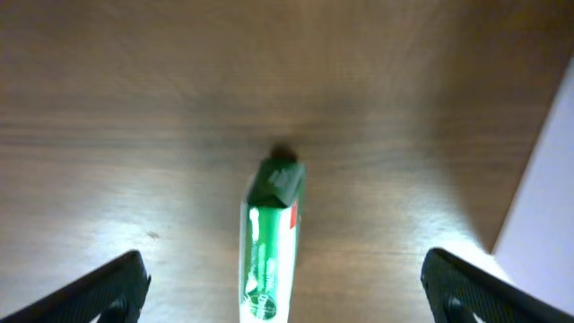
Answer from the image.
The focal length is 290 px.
Query: How far are the spot at (87, 97) and the spot at (524, 59) from each other? Report lengths in cm. Reply in plain English.
Result: The Euclidean distance from the spot at (87, 97) to the spot at (524, 59) measures 26.8 centimetres.
Query: So which is further, the spot at (30, 245) or the spot at (524, 59)? Reply in plain English.
Result: Of the two, the spot at (30, 245) and the spot at (524, 59), the farther is the spot at (30, 245).
Query: Which object has the greater depth, the spot at (396, 289) or the spot at (87, 97)? Reply in plain English.
Result: Comparing how far the spot at (396, 289) and the spot at (87, 97) are from the camera, the farther is the spot at (396, 289).
Query: Distance of the spot at (380, 144) from the lens? Report lengths in cm. Reply in plain English.
Result: The spot at (380, 144) lies at roughly 18.4 centimetres from the camera.
Query: Tell me the distance from the camera to the spot at (156, 131). Report lengths in cm. Reply in plain English.
Result: The spot at (156, 131) sits 19.6 centimetres from the camera.
Query: Tell me the distance from the camera to the spot at (59, 151). Report lengths in cm. Reply in plain English.
Result: In camera coordinates, the spot at (59, 151) has a depth of 20.8 centimetres.
Query: distance between the spot at (396, 289) and the spot at (156, 131)? Report lengths in cm. Reply in plain English.
Result: The spot at (396, 289) and the spot at (156, 131) are 21.0 centimetres apart.
